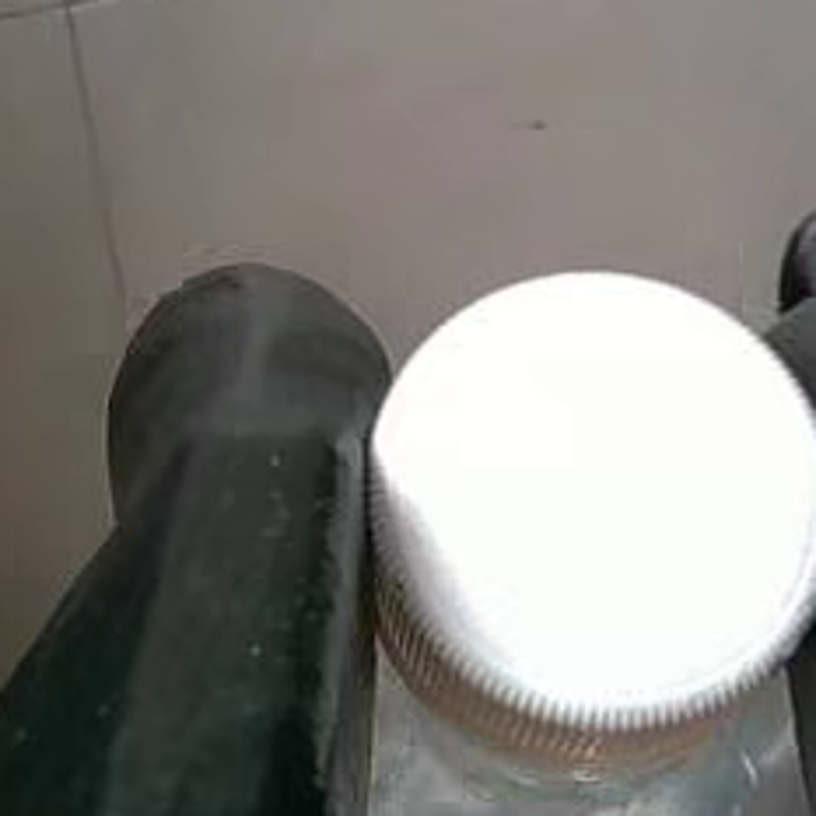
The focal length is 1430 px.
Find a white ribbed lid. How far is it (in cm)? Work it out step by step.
Pixel: (597, 464)
Endpoints: (600, 274), (600, 733)
Span in the image = 733 - 274 = 459 px
Physical span: about 2.8 cm
Depth = focal length * physical span / span in the image = 1430 * 2.8 / 459 = 8.7 cm
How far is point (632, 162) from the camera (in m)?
0.670
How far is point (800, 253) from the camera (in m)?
0.643
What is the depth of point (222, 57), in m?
0.704
